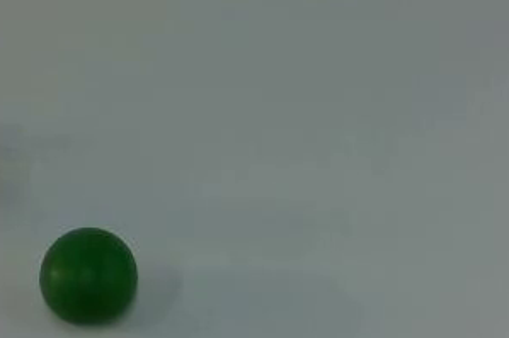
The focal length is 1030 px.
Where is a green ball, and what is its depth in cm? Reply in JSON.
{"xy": [89, 269], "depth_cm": 45.0}
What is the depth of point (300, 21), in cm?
61.5
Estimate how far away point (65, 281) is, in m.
0.451
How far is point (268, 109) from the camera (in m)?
0.565
